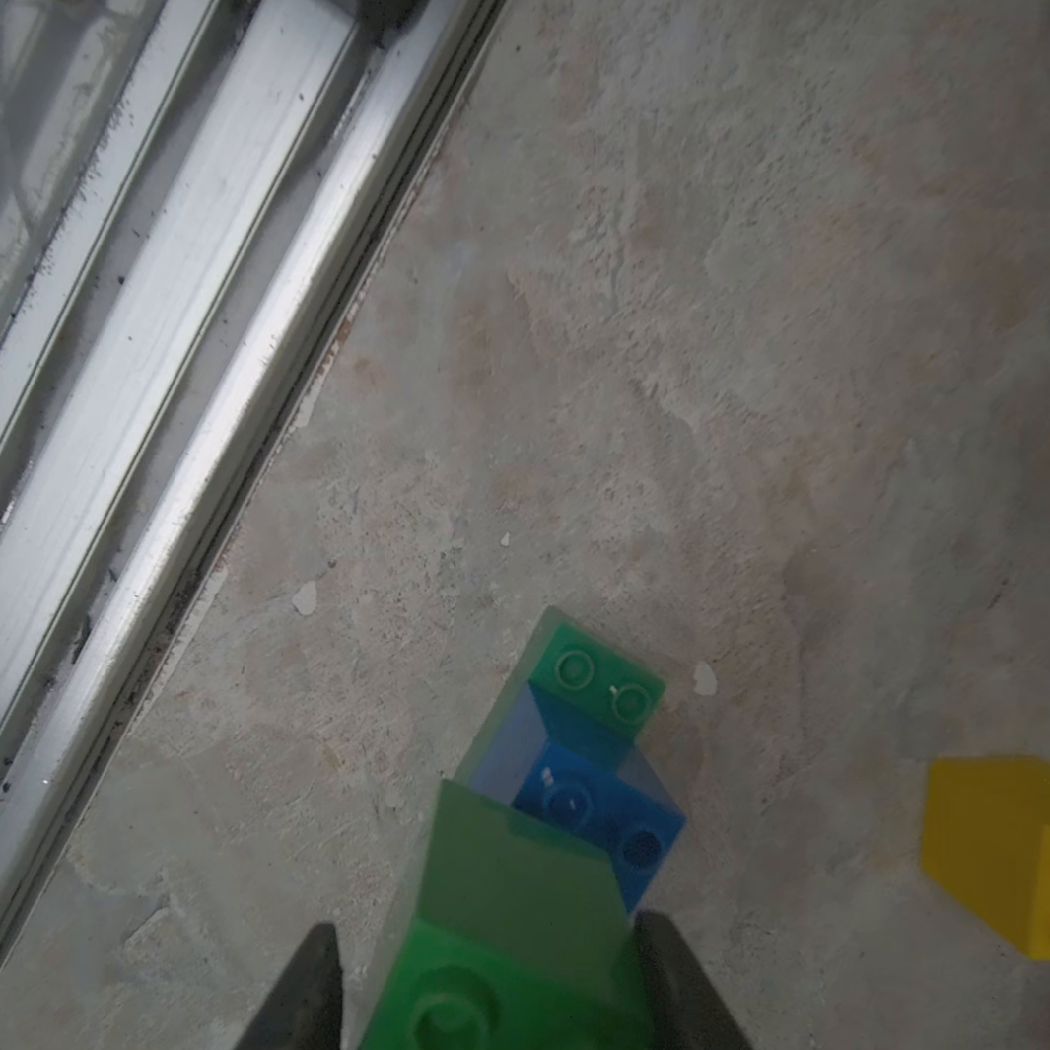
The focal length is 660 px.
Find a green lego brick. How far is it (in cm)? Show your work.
Location: (508, 1032)
Opposite edges: (397, 954), (649, 1036)
Apparent size = √((649 − 397)² + (1036 − 954)²) = 265 px
Real size ≈ 2.9 cm
Distance from the camera = focal length × real size ÷ apparent size = 660 × 2.9 ÷ 265 = 7.2 cm
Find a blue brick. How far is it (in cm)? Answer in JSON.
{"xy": [560, 769], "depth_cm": 12.8}
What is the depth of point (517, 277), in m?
0.170
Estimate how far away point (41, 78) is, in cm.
15.6
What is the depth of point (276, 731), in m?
0.183
